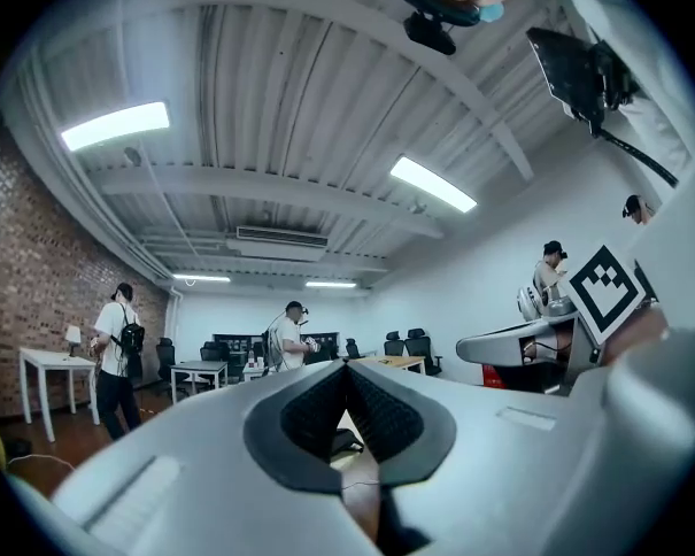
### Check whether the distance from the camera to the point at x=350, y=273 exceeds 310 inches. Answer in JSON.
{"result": false}

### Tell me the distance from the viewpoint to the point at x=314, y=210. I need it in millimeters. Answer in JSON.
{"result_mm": 2551}

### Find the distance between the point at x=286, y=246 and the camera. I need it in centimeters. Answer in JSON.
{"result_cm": 276.8}

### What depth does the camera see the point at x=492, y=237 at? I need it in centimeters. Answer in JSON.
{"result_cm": 222.7}

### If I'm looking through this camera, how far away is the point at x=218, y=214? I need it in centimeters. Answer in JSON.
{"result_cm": 224.5}

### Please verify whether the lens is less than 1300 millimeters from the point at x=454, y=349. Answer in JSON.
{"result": false}

